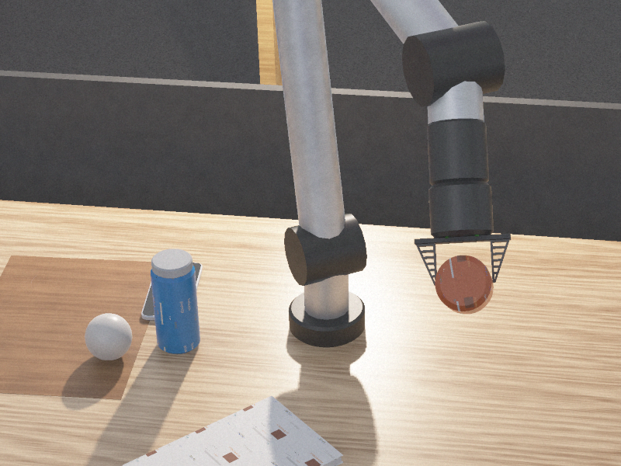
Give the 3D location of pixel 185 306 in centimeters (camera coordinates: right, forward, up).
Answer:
(-17.4, 229.7, -10.3)

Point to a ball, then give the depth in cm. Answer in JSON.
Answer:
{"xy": [108, 336], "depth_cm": 229.0}

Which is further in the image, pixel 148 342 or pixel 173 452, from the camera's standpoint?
pixel 148 342

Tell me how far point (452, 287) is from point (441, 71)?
0.246 meters

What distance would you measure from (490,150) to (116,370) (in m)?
0.772

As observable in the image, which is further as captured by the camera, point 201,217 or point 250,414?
point 201,217

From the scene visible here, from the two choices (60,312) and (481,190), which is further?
(60,312)

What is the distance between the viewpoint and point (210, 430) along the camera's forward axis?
2172mm

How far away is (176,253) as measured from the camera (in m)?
2.297

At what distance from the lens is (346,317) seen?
2.347 meters

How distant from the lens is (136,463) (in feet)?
6.953

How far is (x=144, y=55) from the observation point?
4.999m

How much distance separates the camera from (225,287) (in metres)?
2.483

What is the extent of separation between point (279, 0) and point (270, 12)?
1.724 meters

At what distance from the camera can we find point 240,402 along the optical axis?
224.2 cm

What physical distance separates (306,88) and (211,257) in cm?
44.8

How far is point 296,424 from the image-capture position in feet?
7.146

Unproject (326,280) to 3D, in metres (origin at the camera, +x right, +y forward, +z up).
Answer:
(0.022, 2.308, -0.067)
